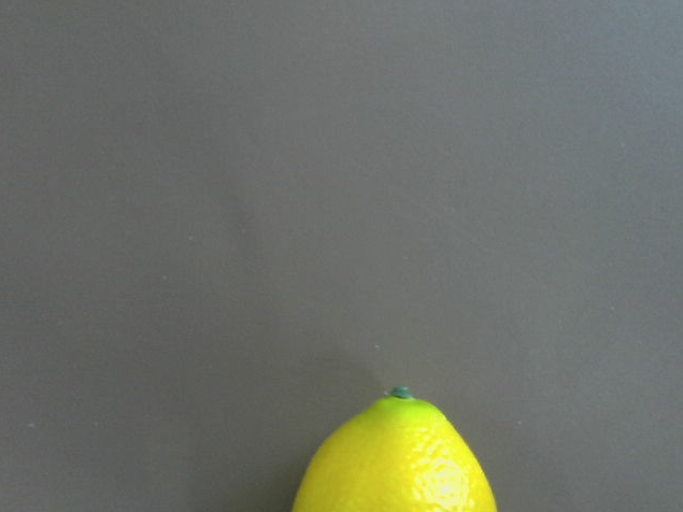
From where the picture was taken, point (x=47, y=187) is about 17.0 centimetres away.
Straight-line distance, point (x=332, y=137) to point (x=16, y=155): 10.8 centimetres.
Point (x=489, y=258) lies at roughly 18.9 centimetres from the camera.
